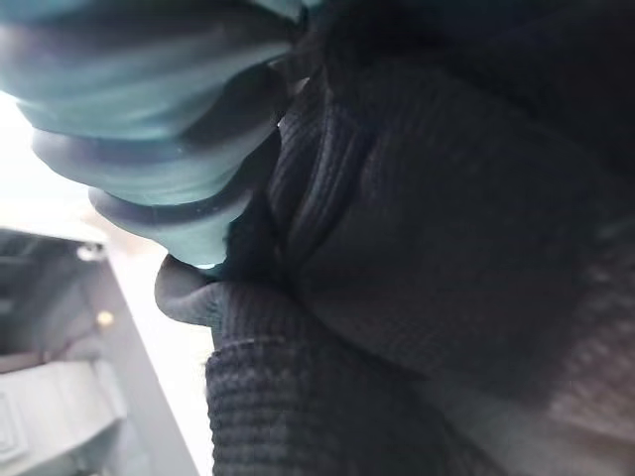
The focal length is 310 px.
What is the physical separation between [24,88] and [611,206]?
0.106m

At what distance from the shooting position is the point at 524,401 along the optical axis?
0.061m

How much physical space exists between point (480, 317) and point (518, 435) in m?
0.026

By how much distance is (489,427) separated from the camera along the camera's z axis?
65 millimetres

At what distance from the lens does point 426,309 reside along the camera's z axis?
6.7 centimetres

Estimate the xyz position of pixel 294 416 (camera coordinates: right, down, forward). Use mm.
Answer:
(-2, 34, 66)

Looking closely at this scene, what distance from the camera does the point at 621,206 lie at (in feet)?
0.208

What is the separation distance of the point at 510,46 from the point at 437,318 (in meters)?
0.053

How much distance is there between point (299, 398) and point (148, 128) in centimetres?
5.7

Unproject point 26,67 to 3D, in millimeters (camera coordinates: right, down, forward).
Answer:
(-34, -23, 38)

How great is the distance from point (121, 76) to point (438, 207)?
0.057 m

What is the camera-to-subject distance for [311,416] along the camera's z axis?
0.213 feet

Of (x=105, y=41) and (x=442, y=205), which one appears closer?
(x=105, y=41)

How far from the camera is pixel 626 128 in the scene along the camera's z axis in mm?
51

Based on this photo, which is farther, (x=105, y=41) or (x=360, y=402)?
(x=360, y=402)

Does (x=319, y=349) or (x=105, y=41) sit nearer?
(x=105, y=41)

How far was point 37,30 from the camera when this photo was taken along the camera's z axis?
0.036m

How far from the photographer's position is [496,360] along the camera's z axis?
0.201ft

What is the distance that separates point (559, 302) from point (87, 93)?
96 millimetres

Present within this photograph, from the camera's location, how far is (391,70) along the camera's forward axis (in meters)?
0.062

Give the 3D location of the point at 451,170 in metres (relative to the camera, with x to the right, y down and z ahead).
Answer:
(0.029, -0.016, 0.060)
